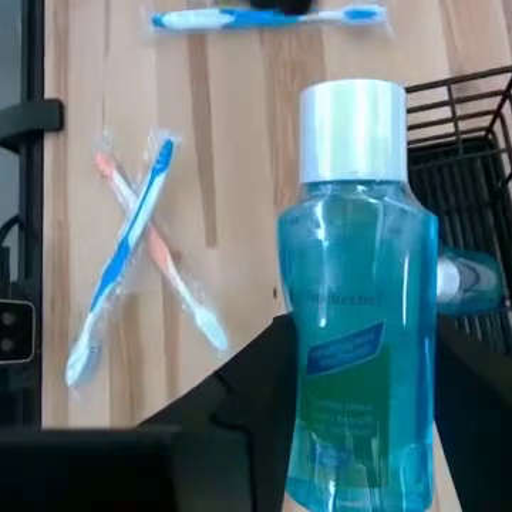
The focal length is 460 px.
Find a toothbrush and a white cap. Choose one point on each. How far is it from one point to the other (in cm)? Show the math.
Toothbrush: pixel (86, 349), depth ≈ 32.0 cm
White cap: pixel (352, 108), depth ≈ 9.0 cm
Gap in the image plane ≈ 19.2 cm
Depth gap = 32.0 − 9.0 = 23.0 cm
Straight-line distance = √(gap in the image plane² + depth gap²) = √(19.2² + 23.0²) = 30.0 cm
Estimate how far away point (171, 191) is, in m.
0.35
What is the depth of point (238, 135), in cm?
34.5
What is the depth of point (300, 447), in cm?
9.6
